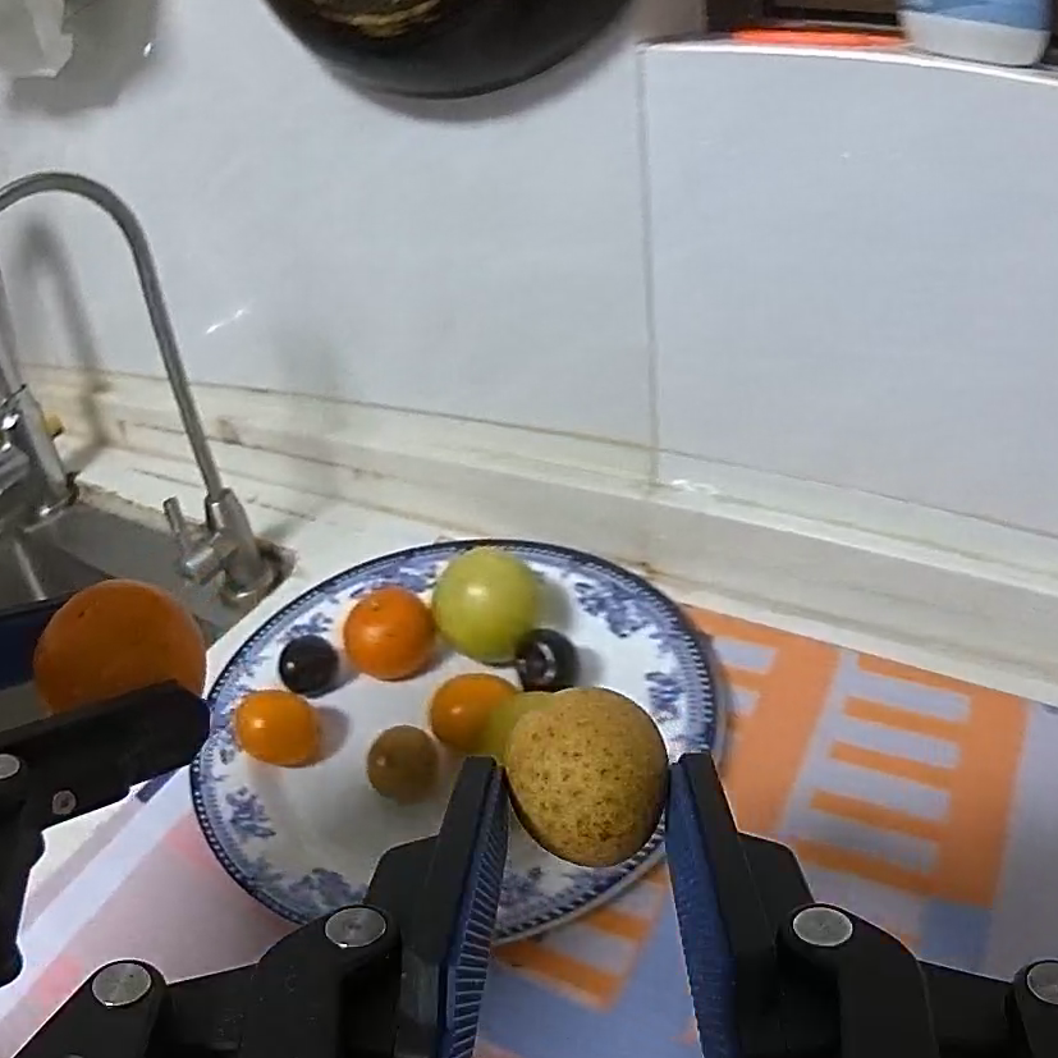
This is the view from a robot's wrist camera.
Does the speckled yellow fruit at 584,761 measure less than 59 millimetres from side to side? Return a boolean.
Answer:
true
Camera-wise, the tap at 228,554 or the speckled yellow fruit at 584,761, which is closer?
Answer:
Going with the speckled yellow fruit.
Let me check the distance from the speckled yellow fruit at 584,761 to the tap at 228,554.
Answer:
About 0.361 metres apart.
